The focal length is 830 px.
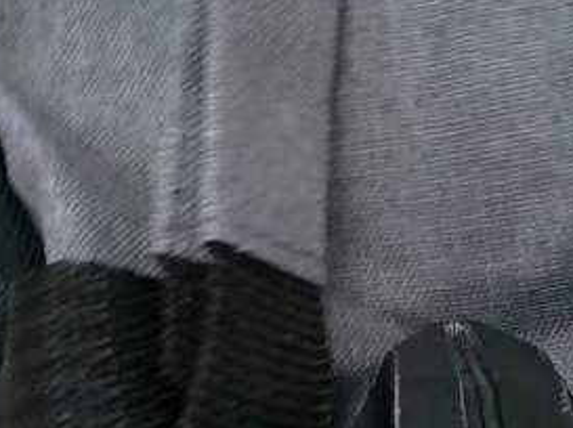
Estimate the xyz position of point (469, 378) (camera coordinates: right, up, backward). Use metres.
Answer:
(0.017, -0.016, -0.077)

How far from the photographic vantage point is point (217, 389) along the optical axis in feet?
0.268

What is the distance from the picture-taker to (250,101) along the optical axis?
9.8cm

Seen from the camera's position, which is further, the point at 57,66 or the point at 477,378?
the point at 57,66

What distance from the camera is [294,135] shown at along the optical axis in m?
0.100

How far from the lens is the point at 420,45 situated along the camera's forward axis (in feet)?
0.336

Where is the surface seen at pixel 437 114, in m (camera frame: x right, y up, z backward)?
(0.018, 0.012, -0.099)

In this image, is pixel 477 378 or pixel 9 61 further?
pixel 9 61

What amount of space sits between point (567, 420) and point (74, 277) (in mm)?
53

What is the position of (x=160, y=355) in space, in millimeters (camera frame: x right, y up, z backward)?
(-13, -15, -86)

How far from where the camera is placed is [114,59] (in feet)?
0.362

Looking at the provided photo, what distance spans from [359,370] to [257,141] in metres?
0.029

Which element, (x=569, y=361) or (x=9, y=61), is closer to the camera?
(x=569, y=361)

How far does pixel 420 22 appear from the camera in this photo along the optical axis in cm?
10.3

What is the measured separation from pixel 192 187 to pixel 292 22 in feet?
0.088

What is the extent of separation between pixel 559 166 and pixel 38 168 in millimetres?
65

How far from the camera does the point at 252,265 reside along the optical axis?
0.090 metres

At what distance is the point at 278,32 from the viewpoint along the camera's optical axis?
4.08 inches

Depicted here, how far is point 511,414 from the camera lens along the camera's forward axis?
0.069 m
